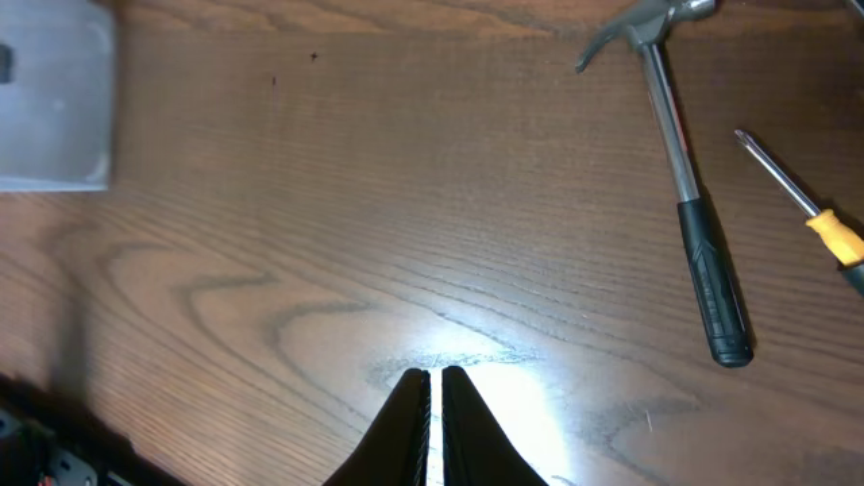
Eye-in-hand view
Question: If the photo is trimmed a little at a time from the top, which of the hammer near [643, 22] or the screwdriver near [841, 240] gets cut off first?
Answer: The hammer.

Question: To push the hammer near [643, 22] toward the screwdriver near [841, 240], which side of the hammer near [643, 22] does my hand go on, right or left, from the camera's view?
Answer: Left.

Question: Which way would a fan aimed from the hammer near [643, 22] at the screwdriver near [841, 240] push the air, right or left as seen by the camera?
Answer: Right.

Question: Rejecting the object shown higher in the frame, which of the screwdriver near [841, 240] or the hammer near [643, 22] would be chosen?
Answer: The screwdriver.

